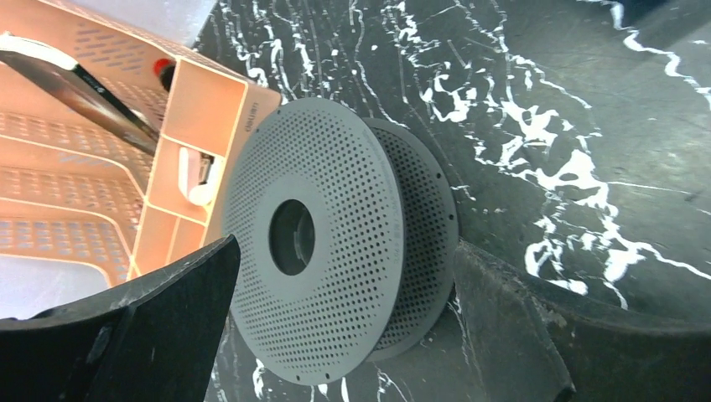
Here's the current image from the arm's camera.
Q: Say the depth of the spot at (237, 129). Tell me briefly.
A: The spot at (237, 129) sits about 373 mm away.
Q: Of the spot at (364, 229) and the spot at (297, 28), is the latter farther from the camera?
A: Yes.
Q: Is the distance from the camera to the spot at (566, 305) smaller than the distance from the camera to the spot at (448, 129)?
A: Yes.
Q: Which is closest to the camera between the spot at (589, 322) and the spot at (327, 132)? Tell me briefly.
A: Pretty sure it's the spot at (589, 322).
